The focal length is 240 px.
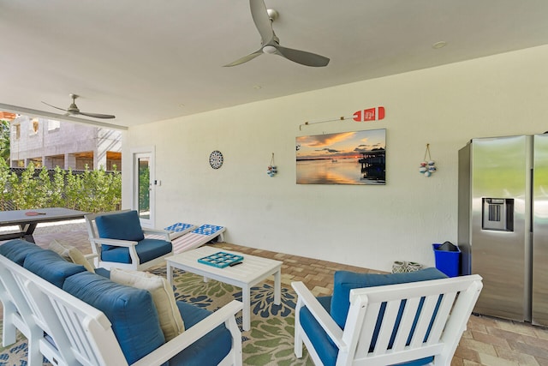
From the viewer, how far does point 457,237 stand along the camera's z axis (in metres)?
2.91

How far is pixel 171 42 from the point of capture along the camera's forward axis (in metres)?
2.48

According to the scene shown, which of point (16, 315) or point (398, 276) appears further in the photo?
point (16, 315)

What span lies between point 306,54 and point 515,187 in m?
2.19

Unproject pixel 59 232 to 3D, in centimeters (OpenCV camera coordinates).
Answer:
(-485, 112, 552)

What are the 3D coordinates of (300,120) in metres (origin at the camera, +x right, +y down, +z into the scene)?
(0.42, -1.01, 3.95)

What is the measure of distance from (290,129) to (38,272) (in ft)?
11.2

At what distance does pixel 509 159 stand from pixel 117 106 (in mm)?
5816

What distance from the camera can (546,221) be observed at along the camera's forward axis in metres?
2.09

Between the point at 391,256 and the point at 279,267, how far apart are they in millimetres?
1764

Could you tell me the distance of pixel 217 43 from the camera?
2.49 meters

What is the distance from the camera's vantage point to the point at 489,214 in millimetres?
2305

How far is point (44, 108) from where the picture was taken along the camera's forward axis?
4621 millimetres

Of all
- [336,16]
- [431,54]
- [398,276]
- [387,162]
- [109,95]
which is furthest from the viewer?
[109,95]

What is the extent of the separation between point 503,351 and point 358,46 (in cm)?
290

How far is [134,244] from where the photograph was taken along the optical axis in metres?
2.66

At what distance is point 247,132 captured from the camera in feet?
14.8

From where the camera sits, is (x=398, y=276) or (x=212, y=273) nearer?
(x=398, y=276)

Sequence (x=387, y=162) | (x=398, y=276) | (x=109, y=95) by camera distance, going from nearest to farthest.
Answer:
(x=398, y=276) → (x=387, y=162) → (x=109, y=95)

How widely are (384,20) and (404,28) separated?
25cm

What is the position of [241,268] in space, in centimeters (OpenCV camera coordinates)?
(-30, 81, 231)

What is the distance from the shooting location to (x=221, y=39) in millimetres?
2416

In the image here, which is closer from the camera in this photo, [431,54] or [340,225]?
[431,54]
